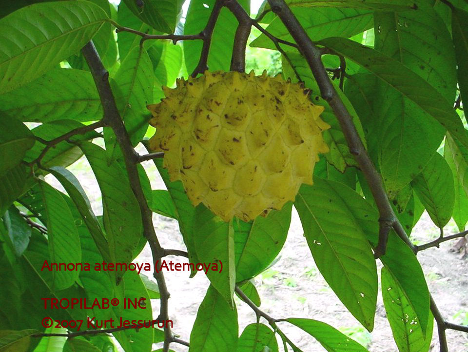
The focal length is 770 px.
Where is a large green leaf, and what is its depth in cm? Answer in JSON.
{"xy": [398, 108], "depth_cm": 44.9}
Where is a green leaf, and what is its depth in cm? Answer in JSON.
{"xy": [340, 246], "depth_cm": 47.1}
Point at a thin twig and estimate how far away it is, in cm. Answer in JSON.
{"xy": [156, 36], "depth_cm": 46.3}
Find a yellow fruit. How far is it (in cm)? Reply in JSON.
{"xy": [238, 141], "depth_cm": 40.6}
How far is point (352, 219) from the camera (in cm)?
46.4
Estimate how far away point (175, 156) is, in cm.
41.8
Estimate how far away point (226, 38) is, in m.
0.545
